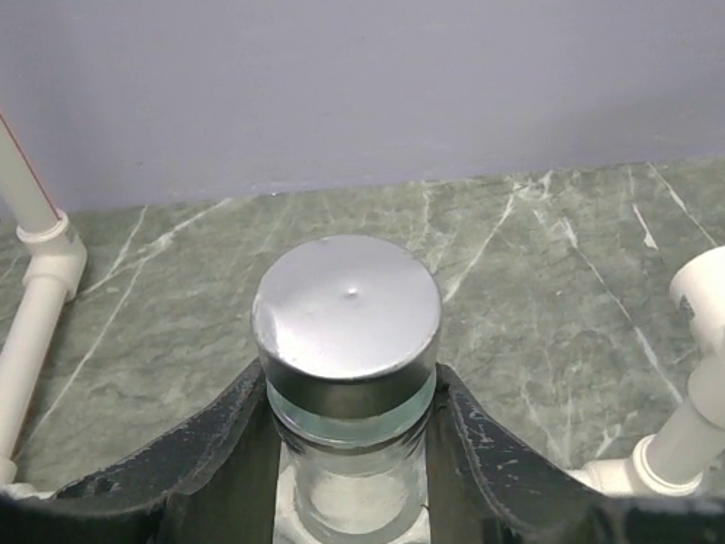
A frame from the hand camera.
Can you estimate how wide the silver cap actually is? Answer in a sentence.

The silver cap has a width of 32 millimetres.

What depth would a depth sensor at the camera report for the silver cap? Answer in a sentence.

The photo places the silver cap at a depth of 109 millimetres.

